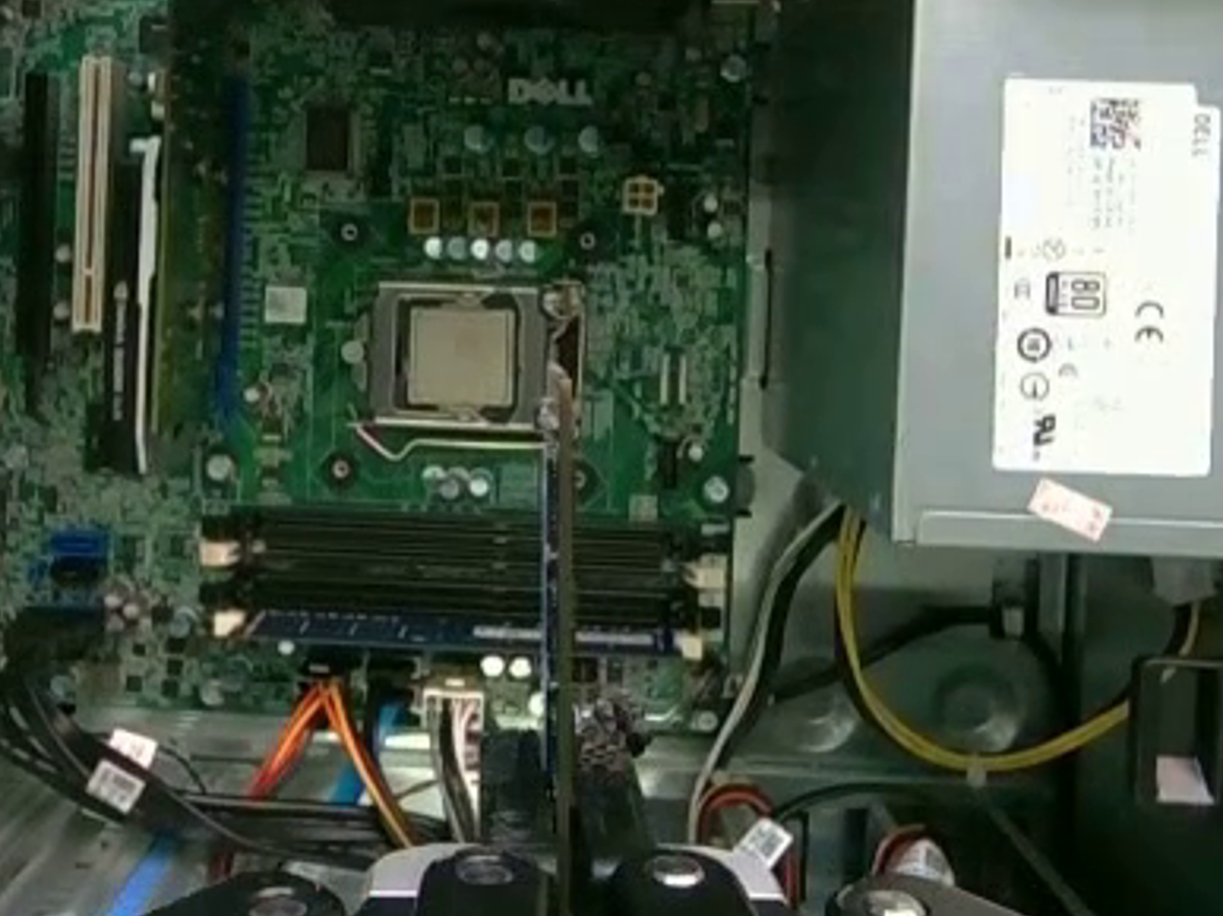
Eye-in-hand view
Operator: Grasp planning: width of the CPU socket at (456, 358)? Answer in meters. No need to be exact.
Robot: ~0.05 m
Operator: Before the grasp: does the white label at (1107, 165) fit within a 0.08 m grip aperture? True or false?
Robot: true
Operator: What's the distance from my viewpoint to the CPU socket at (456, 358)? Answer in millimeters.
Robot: ~388 mm
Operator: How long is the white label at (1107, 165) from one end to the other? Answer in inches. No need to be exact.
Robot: ~3 in
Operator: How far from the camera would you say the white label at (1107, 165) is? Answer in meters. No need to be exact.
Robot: ~0.25 m
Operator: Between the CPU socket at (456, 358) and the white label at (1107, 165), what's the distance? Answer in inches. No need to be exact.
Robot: ~8 in
